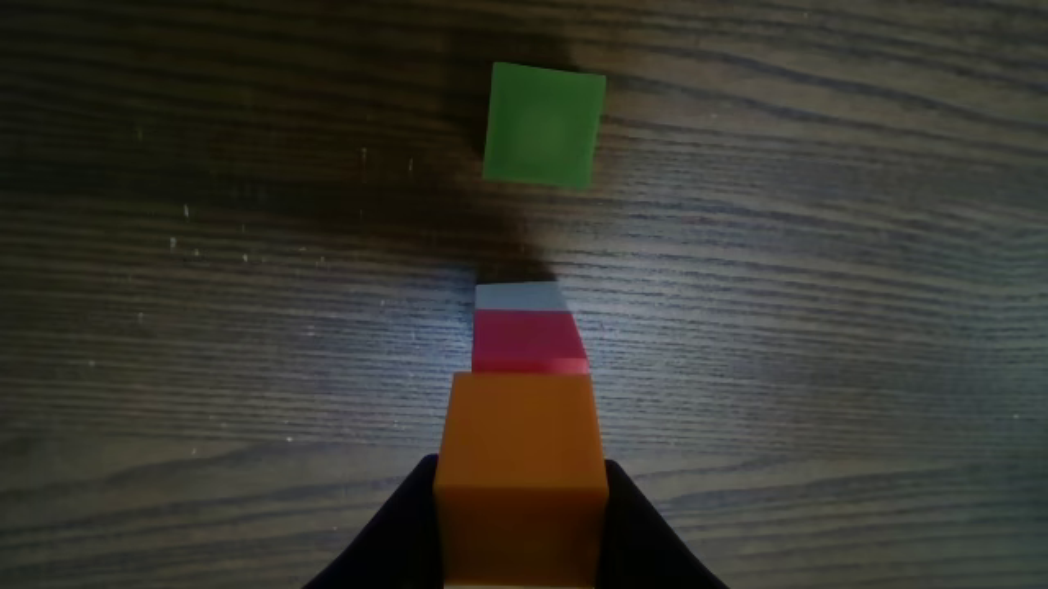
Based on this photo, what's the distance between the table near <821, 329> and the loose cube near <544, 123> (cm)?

about 12.0 centimeters

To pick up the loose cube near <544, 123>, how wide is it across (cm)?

about 2.5 centimeters

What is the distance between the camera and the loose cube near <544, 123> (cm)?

about 12.2 centimeters

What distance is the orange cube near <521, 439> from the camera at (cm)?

about 8.7 centimeters

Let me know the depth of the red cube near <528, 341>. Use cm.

about 11.8 centimeters

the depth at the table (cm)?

about 17.5 centimeters

